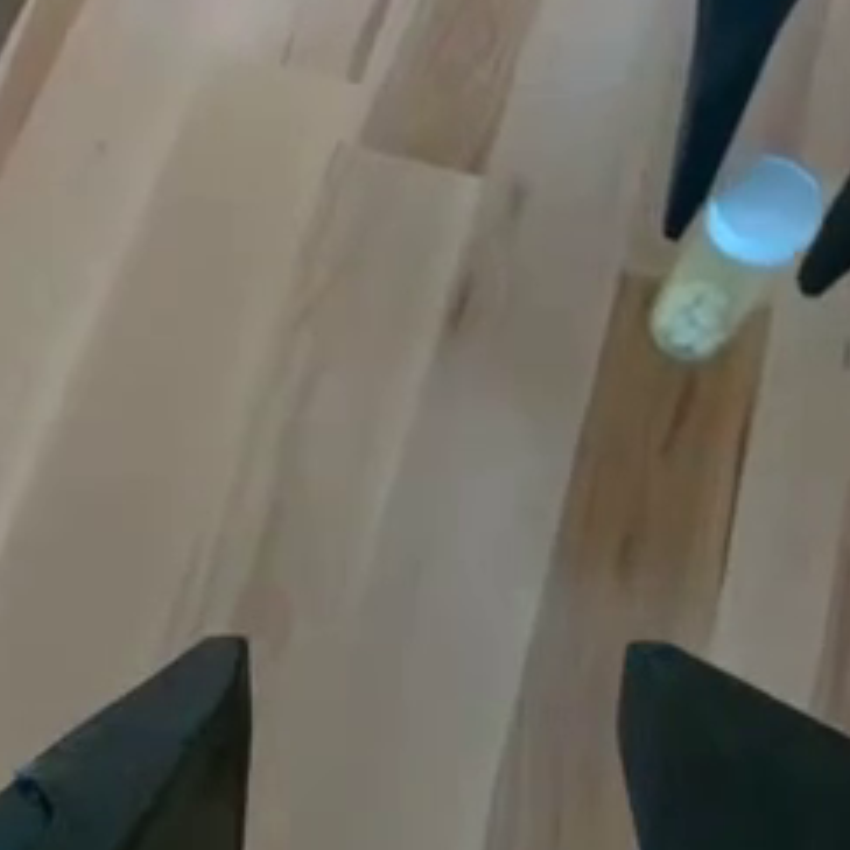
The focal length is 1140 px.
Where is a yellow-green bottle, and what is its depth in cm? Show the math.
Location: (753, 229)
Opposite edges: (693, 228), (771, 287)
Size in pixels = √((771 - 693)² + (287 - 228)²) = 98 px
True size ≈ 2.4 cm
Distance from the camera = focal length × true size / size in pixels = 1140 × 2.4 / 98 = 27.9 cm
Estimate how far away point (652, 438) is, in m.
0.303
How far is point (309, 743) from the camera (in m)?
0.277
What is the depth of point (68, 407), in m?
0.303
